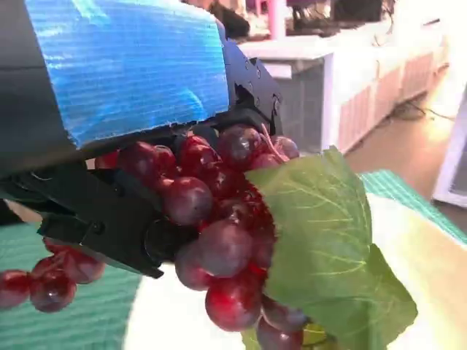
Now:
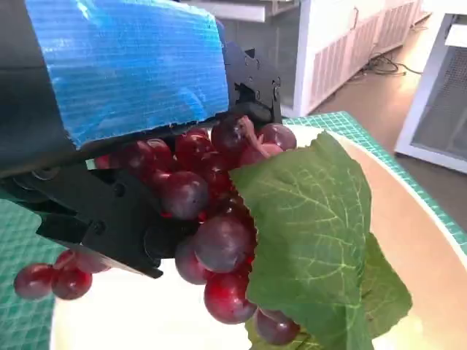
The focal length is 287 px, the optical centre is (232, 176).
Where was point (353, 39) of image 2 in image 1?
[377, 88]
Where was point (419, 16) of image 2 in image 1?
[440, 64]
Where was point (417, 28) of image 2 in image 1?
[440, 74]
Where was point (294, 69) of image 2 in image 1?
[320, 119]
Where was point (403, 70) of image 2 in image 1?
[430, 115]
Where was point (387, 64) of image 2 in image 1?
[413, 110]
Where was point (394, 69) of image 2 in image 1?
[421, 114]
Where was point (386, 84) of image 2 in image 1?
[414, 130]
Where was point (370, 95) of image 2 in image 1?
[399, 141]
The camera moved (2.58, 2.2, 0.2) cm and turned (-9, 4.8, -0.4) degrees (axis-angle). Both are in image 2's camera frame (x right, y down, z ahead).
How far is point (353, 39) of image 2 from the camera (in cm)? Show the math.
Match in image 1: (377, 88)
Lens distortion: small
With the camera's turn undone = (377, 88) rotated by (9, -4.8, 0.4) degrees = (357, 41)
Parallax in x = 357 - 353 = 4 px, too small to triangulate
Depth ≈ 190.7 cm
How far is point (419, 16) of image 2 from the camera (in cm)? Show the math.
Match in image 1: (440, 64)
Lens distortion: small
With the camera's turn undone = (440, 64) rotated by (9, -4.8, 0.4) degrees = (420, 18)
Parallax in y = 18 - 16 = 2 px, too small to triangulate
Depth ≈ 285.2 cm
